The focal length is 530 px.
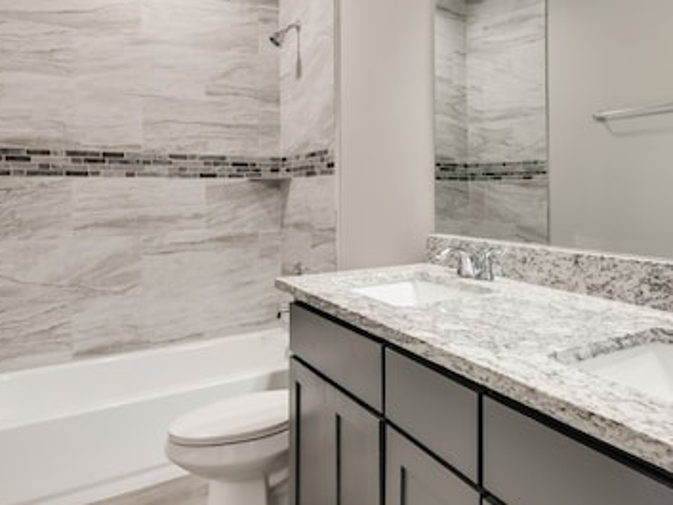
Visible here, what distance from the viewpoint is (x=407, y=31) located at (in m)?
1.99

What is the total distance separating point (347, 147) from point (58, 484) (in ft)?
5.69

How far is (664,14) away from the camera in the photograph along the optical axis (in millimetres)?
1055

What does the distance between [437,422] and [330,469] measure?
522 mm

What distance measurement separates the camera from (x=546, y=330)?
96 cm

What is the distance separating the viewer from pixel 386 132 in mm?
2181

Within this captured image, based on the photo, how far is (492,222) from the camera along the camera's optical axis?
5.45 feet

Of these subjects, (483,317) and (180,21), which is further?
(180,21)

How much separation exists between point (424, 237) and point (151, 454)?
1476 mm

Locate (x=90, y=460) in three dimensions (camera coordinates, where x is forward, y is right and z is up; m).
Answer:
(2.41, -0.92, -0.79)

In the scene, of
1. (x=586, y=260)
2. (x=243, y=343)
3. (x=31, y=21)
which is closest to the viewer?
(x=586, y=260)

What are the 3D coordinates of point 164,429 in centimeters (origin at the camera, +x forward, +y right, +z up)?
(254, -68, -74)

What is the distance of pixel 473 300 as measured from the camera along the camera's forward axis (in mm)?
1253

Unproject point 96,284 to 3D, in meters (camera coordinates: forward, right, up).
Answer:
(3.04, -1.17, -0.14)

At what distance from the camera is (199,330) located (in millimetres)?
3270

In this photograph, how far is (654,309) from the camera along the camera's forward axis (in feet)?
3.52

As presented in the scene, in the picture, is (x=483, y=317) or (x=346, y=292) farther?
(x=346, y=292)

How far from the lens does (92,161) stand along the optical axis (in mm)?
2963

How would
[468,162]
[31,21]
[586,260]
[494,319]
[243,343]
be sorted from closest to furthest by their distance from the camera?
[494,319] < [586,260] < [468,162] < [31,21] < [243,343]

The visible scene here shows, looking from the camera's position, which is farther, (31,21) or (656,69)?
(31,21)

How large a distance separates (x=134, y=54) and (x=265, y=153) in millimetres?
841

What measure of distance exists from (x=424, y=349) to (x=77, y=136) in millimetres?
2558

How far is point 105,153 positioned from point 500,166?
2.16 m
